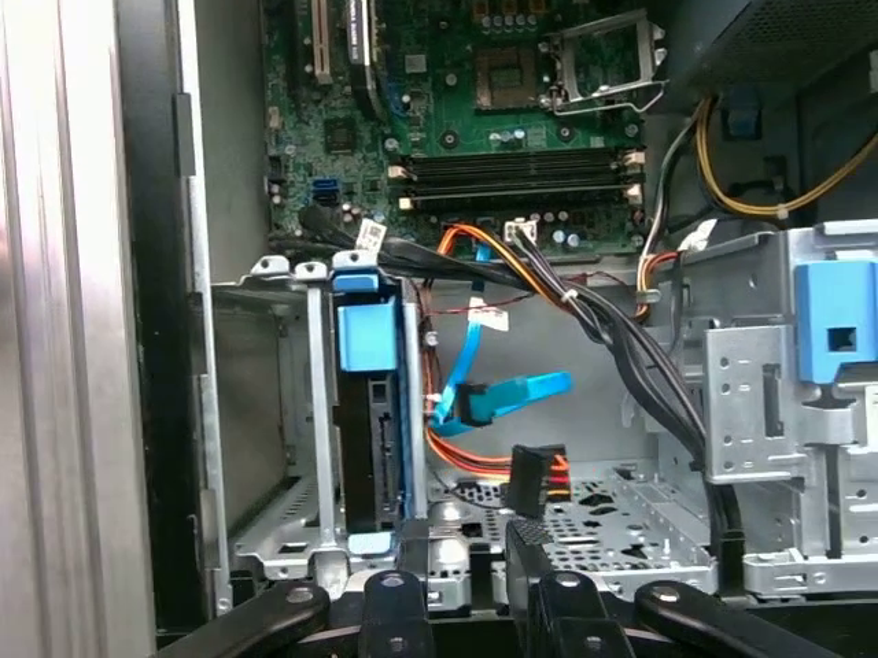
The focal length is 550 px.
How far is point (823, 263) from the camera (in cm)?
19.9
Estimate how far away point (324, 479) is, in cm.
22.2
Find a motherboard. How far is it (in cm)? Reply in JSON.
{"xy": [419, 117], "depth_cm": 35.3}
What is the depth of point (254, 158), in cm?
33.6
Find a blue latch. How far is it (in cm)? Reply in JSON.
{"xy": [837, 305], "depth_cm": 19.9}
